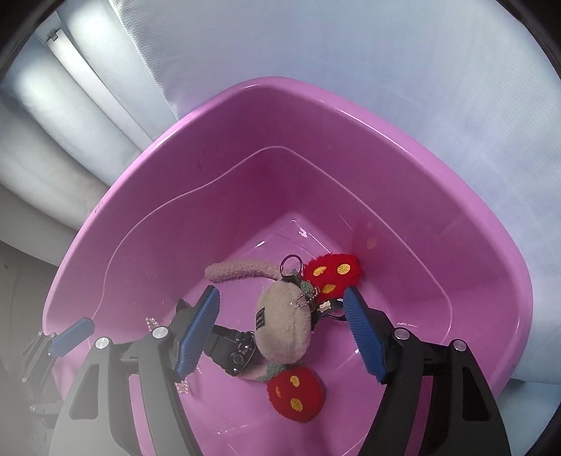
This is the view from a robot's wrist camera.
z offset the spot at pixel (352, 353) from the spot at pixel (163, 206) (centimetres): 6
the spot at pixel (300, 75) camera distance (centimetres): 13
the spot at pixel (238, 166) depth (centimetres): 18
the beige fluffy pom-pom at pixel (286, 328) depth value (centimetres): 18
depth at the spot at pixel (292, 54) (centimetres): 11
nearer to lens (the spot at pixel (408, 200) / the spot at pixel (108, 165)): spot at pixel (408, 200)
